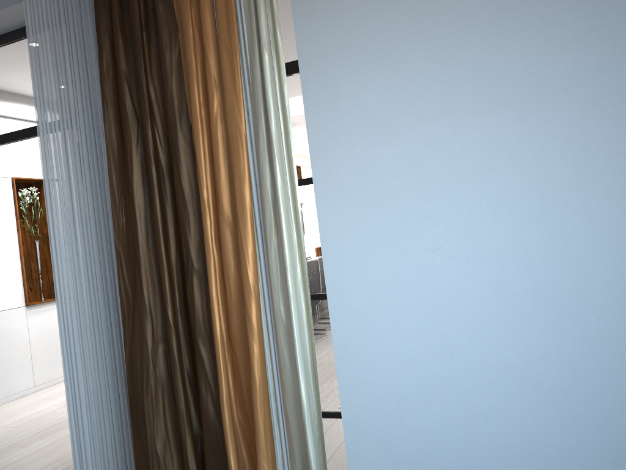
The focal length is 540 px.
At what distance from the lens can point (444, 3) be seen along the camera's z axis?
76.9 inches

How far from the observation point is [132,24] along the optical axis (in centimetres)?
228

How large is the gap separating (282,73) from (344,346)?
43.3 inches

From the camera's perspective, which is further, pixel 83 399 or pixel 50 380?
pixel 50 380

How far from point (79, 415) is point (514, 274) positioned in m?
2.07

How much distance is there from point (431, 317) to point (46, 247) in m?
5.79

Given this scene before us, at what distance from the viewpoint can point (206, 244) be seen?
2176 millimetres

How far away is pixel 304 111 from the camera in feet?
7.10

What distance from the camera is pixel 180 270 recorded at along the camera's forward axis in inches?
90.8

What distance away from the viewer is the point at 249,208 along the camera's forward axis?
2137mm

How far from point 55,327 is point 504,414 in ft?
19.0

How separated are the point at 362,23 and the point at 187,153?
88cm

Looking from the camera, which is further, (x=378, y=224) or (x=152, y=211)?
(x=152, y=211)

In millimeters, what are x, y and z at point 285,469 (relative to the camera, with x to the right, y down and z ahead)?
(-111, 995, 2169)

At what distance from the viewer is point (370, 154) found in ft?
6.80

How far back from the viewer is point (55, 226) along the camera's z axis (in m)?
2.61

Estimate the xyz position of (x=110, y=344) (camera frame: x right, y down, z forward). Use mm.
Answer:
(-941, 573, 2517)

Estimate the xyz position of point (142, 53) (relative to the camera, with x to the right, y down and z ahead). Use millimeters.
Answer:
(-718, -702, 2277)

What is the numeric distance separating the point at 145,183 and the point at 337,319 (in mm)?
993

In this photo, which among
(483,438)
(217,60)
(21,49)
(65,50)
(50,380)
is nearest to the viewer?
(483,438)

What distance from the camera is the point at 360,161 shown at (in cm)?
208

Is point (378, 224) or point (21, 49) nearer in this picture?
point (378, 224)

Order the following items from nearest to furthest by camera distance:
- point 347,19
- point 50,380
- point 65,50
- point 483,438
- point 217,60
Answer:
point 483,438, point 347,19, point 217,60, point 65,50, point 50,380
